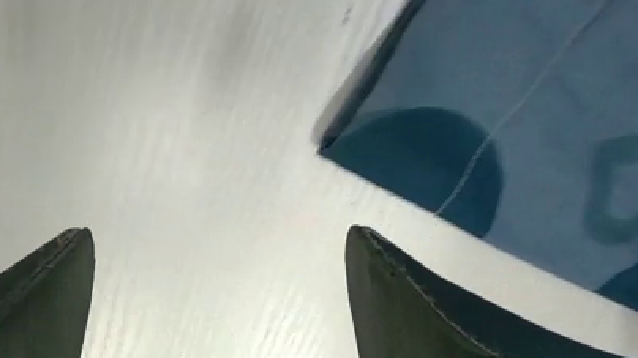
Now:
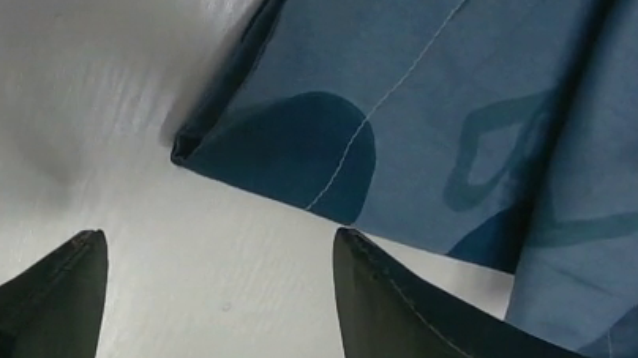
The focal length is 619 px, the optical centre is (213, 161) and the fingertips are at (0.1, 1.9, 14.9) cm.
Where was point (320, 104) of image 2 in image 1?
[441, 118]
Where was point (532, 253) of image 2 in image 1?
out of view
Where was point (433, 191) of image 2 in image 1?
[571, 219]
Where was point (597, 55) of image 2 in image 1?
out of view
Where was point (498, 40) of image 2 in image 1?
[618, 73]
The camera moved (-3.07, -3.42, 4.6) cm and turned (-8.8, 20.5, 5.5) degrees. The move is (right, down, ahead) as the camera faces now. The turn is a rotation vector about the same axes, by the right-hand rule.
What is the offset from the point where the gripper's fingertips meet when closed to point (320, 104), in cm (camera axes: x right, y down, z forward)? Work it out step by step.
In image 1: (441, 118)
Lens distortion: small
Without the rotation = (441, 118) rotated by (8.8, -20.5, -5.5) degrees = (203, 15)
Parallax in x = 203 - 320 = -117 px
Pixels from centre = 203 - 213 = -10 px
Depth = (focal length * move right - pixels from centre * move ahead) / parallax = (619 * (-3.07) - (-10) * 4.6) / (-117) = (-1900.33 - (-46)) / (-117) = -1854.33 / (-117) = 15.8 cm
Right of the camera = (x - centre x) * depth / focal length = (320 - 213) * 15.8 / 619 = 2.7 cm
Down from the camera = (y - centre y) * depth / focal length = (104 - 161) * 15.8 / 619 = -1.5 cm
From the fingertips = (right, down, depth) - fingertips = (2.7, -1.5, 15.8) - (0.1, 1.9, 14.9) = (2.6, -3.4, 0.9) cm
Between the fingers? no
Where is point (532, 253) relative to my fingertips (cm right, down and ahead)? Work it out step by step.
In image 1: out of view, so can't triangulate
Depth ≈ 22.6 cm
Right of the camera ≈ 11.8 cm
Down from the camera ≈ 3.4 cm
From the fingertips = (right, down, depth) - fingertips = (11.8, 3.4, 22.6) - (0.1, 1.9, 14.9) = (11.7, 1.5, 7.7) cm
Between the fingers? no
